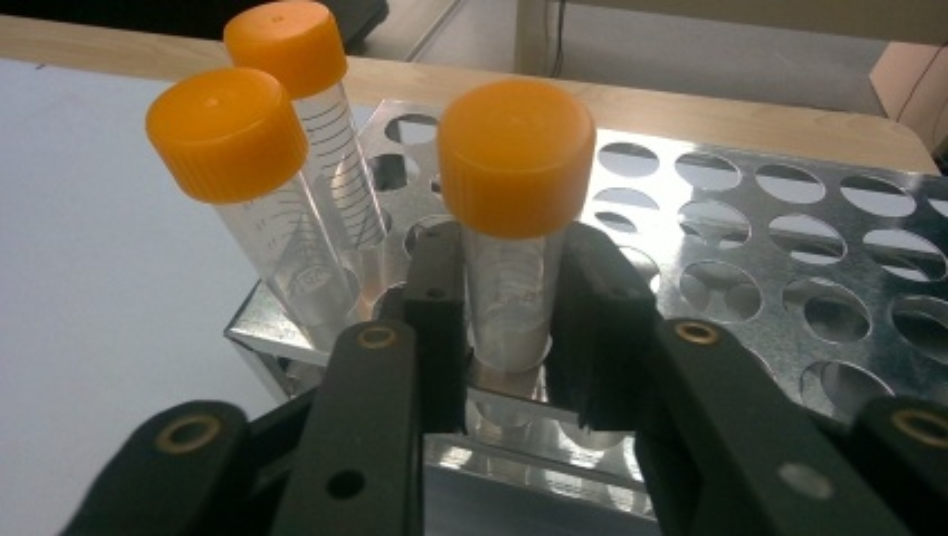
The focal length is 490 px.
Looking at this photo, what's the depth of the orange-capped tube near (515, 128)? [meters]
0.055 meters
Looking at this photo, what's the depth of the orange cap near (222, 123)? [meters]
0.068 meters
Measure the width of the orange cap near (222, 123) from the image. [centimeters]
1.9 centimeters
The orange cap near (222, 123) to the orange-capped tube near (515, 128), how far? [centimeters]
4.2 centimeters
